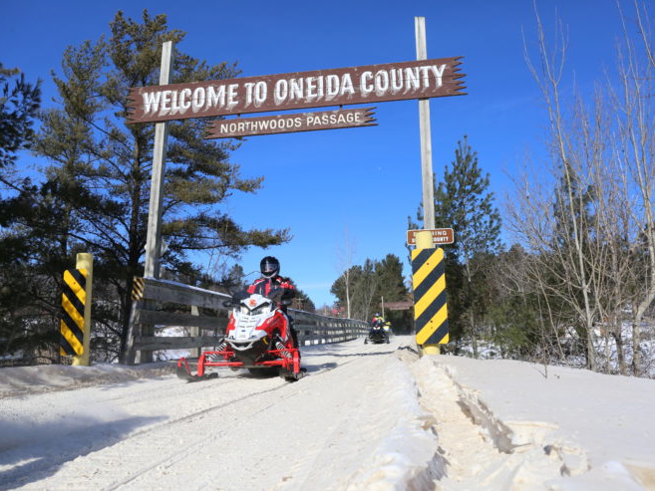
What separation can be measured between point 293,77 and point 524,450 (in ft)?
28.9

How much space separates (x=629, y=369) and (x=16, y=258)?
977 cm

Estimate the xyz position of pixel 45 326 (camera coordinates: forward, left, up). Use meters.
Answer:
(11.78, 6.92, -1.98)

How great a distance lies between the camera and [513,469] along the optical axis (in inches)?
66.3

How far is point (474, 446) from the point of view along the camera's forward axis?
239cm

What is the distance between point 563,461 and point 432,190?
7.30m

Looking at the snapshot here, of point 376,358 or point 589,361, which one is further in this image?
point 376,358

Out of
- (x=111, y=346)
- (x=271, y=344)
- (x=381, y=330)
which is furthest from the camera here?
(x=381, y=330)

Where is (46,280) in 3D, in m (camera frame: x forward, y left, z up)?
(11.85, 6.93, -0.86)

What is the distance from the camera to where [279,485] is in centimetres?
219

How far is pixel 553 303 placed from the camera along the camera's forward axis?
31.2 ft

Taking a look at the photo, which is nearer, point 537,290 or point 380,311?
point 537,290

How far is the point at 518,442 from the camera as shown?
1944 millimetres

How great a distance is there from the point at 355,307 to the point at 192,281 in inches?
1639

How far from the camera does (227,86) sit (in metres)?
9.76

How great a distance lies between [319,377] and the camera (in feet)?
21.0

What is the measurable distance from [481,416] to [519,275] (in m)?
7.37

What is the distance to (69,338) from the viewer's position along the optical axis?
6.27 meters

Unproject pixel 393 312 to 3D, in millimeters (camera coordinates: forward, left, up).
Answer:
(57770, -7994, -8114)

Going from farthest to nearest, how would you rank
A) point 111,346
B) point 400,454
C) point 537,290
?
point 111,346 > point 537,290 > point 400,454

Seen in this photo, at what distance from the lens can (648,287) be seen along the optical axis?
6.58 meters

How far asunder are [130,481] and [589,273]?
7.30m

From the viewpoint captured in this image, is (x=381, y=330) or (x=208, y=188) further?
(x=381, y=330)
